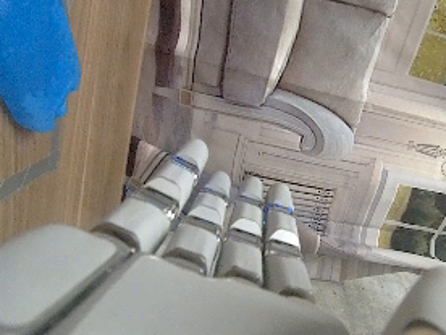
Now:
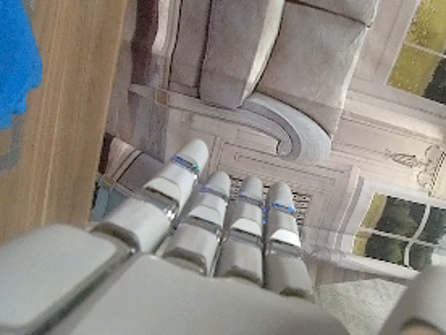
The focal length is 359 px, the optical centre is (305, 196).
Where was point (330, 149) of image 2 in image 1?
[353, 143]
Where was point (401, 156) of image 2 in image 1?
[424, 146]
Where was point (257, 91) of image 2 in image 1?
[279, 87]
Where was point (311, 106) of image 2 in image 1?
[332, 99]
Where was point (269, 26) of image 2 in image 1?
[289, 22]
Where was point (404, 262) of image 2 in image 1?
[431, 254]
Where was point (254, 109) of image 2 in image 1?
[277, 105]
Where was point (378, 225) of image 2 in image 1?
[403, 217]
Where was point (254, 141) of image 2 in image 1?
[277, 138]
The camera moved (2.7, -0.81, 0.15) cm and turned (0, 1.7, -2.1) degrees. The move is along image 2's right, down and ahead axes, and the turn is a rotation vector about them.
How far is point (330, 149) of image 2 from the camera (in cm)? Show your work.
In image 1: (353, 143)
Lens distortion: small
Corrected for the turn = (353, 143) rotated by (0, -1.7, 2.1) degrees = (344, 145)
Parallax in x = 344 - 330 = 14 px
Pixels from centre = 344 - 305 = 39 px
Depth = (focal length * move right - pixels from centre * move ahead) / parallax = (359 * 2.7 - 39 * 0.15) / 14 = (969.3 - 5.85) / 14 = 963.45 / 14 = 68.8 cm
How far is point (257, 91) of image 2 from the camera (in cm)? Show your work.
In image 1: (279, 87)
Lens distortion: small, but non-square pixels can throw off triangulation
Depth: about 65.7 cm
